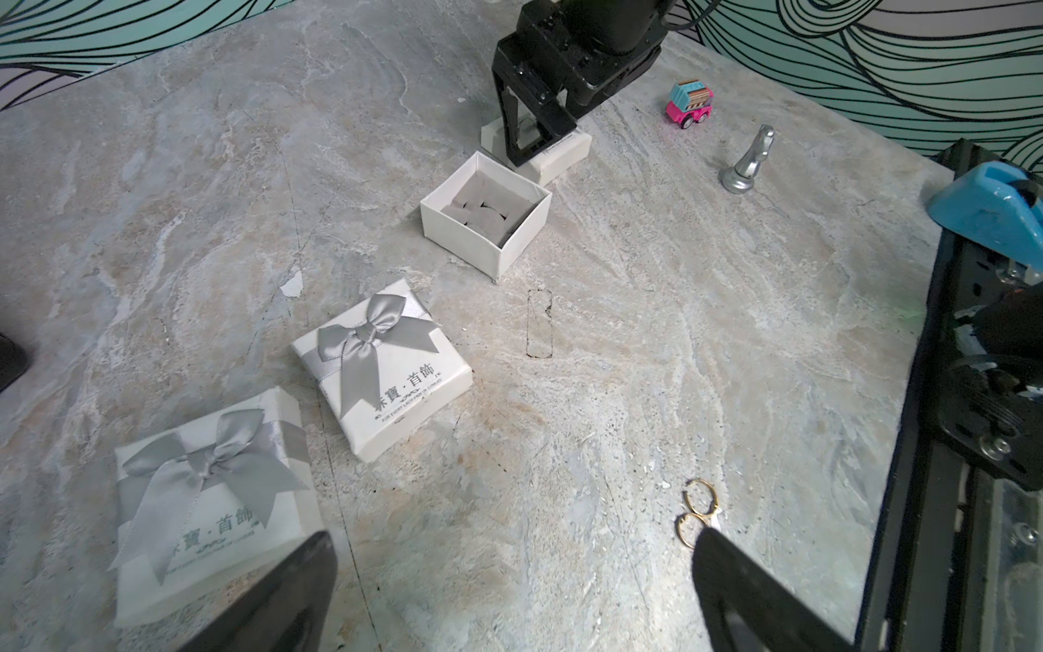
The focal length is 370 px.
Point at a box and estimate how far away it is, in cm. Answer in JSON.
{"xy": [407, 374], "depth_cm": 20.4}
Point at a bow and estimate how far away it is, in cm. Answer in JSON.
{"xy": [237, 460], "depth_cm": 17.2}
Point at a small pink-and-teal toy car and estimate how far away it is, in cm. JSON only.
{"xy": [690, 102], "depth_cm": 37.3}
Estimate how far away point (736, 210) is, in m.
0.347
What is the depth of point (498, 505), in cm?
21.4
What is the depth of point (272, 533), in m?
0.163
